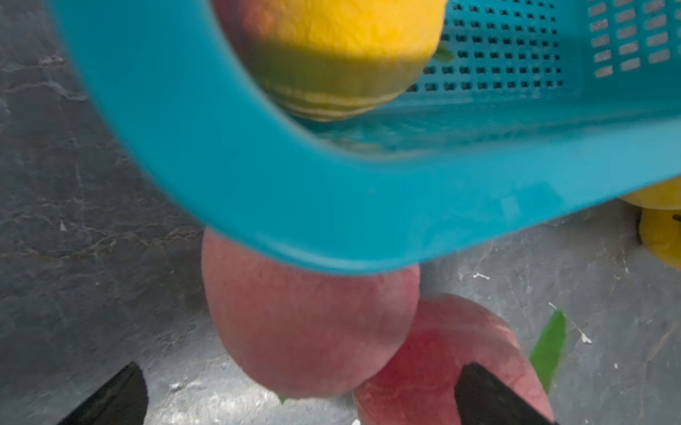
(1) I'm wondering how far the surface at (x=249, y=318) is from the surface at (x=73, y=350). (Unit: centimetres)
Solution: around 7.2 cm
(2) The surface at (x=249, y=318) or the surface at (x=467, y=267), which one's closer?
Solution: the surface at (x=249, y=318)
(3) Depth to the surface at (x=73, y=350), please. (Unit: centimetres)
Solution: around 10.3 cm
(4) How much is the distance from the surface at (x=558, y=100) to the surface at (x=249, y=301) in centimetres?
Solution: around 26.7 cm
